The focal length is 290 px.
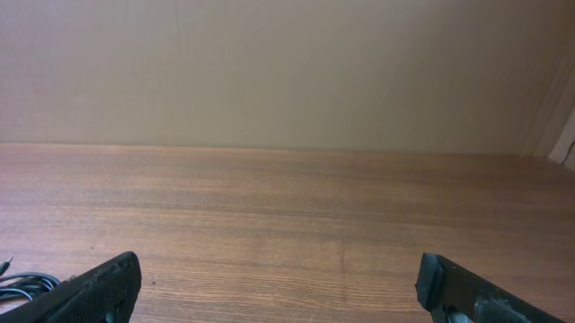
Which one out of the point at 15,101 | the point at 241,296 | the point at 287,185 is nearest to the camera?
the point at 241,296

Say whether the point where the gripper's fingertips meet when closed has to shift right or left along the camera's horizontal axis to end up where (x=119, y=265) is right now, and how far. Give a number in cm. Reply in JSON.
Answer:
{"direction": "left", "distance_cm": 4.7}

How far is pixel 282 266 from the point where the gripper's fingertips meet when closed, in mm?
254

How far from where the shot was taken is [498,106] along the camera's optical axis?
57.2 centimetres

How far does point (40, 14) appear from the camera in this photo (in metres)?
0.537

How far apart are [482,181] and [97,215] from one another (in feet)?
2.045

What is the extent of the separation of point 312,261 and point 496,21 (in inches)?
20.61

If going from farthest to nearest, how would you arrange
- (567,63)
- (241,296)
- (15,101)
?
(15,101), (567,63), (241,296)

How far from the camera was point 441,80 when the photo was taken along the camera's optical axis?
1.825ft

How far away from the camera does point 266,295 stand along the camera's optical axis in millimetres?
298

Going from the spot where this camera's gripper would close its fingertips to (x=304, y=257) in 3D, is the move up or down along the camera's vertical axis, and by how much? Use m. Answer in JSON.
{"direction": "down", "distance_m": 0.080}

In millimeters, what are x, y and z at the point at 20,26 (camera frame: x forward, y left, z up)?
(548, 500, 255)

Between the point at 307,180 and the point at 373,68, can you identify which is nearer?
the point at 307,180

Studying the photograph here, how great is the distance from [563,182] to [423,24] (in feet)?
1.213

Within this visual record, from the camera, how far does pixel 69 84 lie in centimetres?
59.5

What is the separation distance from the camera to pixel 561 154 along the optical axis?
0.569 meters

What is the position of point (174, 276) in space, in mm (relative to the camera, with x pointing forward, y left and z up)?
(318, 121, -128)

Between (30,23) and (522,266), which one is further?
(30,23)

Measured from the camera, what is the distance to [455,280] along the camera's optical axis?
0.253 ft

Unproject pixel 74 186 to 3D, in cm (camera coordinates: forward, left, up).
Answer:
(48.8, 35.6, -4.3)

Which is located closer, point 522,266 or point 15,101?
point 522,266

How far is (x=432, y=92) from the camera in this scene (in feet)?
1.862

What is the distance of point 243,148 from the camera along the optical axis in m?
0.630

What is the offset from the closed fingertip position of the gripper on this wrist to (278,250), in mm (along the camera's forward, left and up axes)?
(261, 8, -75)

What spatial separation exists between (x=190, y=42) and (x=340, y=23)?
0.926 feet

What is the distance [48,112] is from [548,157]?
1.064m

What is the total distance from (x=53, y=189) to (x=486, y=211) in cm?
68.5
